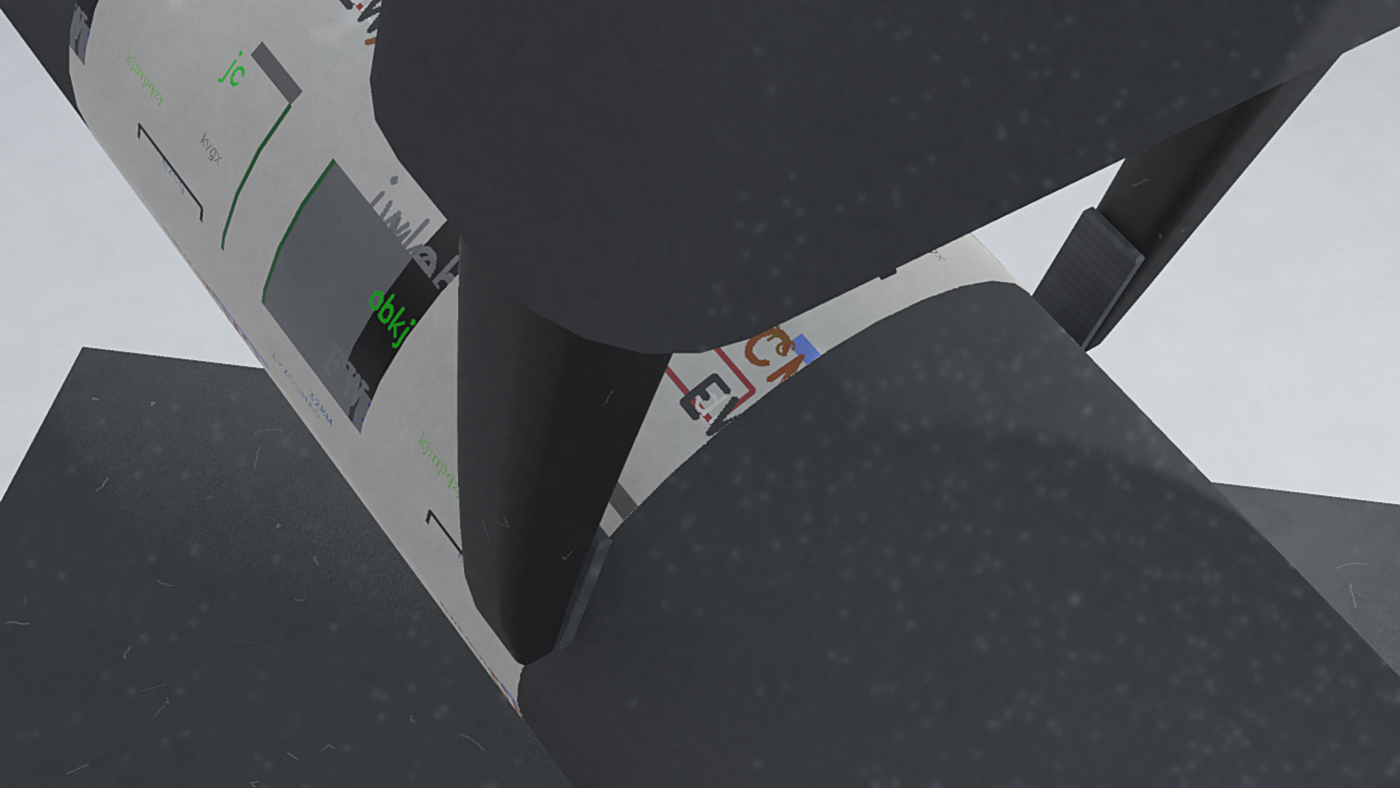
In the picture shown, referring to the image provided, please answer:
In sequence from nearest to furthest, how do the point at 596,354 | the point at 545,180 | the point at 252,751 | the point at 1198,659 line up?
the point at 545,180 < the point at 596,354 < the point at 1198,659 < the point at 252,751

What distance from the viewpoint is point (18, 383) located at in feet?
5.510

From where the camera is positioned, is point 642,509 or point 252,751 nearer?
point 642,509

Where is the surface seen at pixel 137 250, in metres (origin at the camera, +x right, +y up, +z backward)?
(-0.549, 0.140, -1.791)

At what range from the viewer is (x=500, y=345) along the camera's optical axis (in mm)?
153

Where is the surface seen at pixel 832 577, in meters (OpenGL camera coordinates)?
(0.014, -0.020, -0.199)

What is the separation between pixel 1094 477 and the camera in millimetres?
207

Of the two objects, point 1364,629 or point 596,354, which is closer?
point 596,354

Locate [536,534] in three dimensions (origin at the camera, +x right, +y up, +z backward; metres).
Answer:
(-0.016, -0.014, -0.178)

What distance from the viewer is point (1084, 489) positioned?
0.205m

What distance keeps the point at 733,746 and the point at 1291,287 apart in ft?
5.355

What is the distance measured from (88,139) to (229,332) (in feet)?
1.105

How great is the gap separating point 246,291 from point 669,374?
70 mm

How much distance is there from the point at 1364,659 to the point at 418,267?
0.393 feet

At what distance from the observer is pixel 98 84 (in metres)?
0.261

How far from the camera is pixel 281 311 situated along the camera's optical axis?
0.241 m

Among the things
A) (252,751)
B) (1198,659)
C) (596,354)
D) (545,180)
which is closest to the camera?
(545,180)

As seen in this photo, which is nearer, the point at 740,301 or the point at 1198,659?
the point at 740,301

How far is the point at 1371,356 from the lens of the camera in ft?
5.485

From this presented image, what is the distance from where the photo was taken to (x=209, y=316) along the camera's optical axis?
68.15 inches

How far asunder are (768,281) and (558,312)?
1.5 cm

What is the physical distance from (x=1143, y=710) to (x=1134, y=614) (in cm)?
1.1

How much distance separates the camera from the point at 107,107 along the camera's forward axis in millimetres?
261
